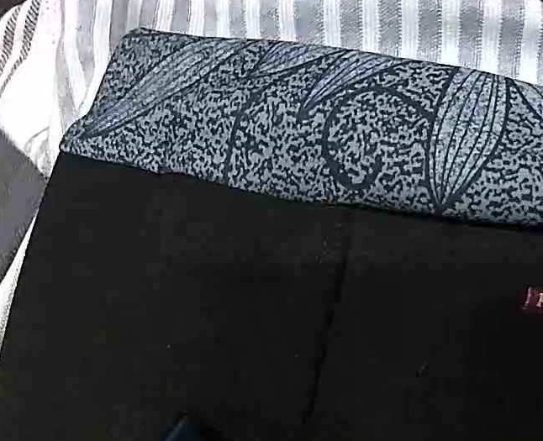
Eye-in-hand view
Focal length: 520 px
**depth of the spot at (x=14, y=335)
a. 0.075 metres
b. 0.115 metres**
b

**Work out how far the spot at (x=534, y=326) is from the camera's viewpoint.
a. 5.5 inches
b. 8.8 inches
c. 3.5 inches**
c

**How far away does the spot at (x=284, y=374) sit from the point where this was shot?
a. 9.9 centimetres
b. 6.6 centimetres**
a

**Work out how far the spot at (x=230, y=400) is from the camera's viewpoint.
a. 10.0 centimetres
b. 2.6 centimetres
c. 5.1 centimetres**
a

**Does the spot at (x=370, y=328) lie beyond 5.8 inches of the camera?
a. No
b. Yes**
a

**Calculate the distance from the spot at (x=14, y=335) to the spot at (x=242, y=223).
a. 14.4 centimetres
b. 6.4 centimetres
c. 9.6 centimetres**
b

